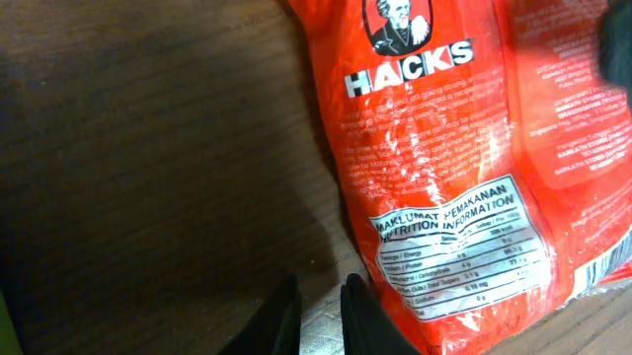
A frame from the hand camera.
- The bag seen at 477,118, left or right of the fingertips, and how much in m?
- right by 0.043 meters
- What's the remaining forward stroke to the bag seen at 477,118 in m?
- roughly 0.012 meters
